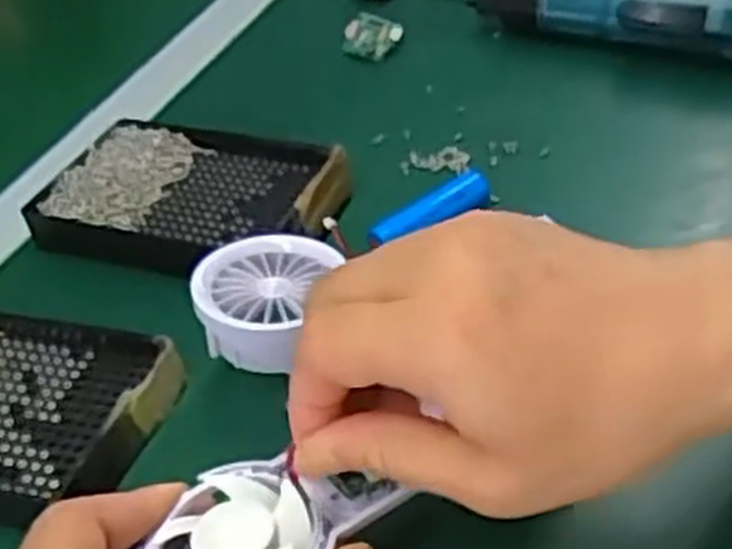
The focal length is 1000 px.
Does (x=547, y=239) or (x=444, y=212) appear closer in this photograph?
(x=547, y=239)

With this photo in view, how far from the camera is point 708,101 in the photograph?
574 millimetres

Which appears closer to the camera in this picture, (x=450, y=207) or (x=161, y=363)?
(x=161, y=363)

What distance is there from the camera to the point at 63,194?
53.6 centimetres

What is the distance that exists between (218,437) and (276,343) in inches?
3.07

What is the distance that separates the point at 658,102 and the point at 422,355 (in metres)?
0.367

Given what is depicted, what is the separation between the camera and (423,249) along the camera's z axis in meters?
0.287

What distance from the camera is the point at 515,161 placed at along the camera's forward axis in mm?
546

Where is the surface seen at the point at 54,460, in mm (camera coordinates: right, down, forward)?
(-120, 74, 407)

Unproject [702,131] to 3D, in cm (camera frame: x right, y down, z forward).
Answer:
(19.1, -8.2, 55.4)

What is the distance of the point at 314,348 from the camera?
29.6cm

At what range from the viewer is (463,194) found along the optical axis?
1.655 feet

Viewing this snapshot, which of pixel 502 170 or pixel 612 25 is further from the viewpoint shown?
pixel 612 25

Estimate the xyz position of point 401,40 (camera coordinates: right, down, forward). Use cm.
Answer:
(2.4, -14.6, 64.8)

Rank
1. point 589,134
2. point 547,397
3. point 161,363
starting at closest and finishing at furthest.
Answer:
point 547,397, point 161,363, point 589,134

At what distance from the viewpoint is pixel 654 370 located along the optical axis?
269 millimetres

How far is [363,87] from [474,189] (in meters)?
0.147

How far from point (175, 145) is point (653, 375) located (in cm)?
35.6

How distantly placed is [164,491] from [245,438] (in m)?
0.109

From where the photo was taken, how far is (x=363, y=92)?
0.622 meters

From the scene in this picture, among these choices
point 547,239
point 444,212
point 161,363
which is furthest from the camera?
point 444,212

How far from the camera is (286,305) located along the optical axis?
0.413 meters

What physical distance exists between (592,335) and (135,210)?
31.5 centimetres
